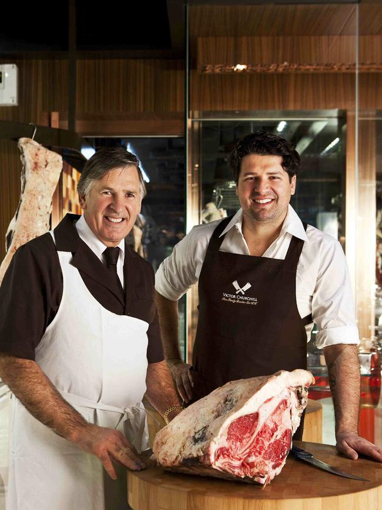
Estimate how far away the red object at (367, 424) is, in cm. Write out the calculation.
Edge pixels: (370, 405), (370, 441)
Actual span ≈ 19.5 cm
Span in pixels = 441 − 405 = 36 px
Focal length ≈ 600 px
Distance from the camera = focal length × actual span ÷ span in pixels = 600 × 19.5 ÷ 36 = 325.0 cm
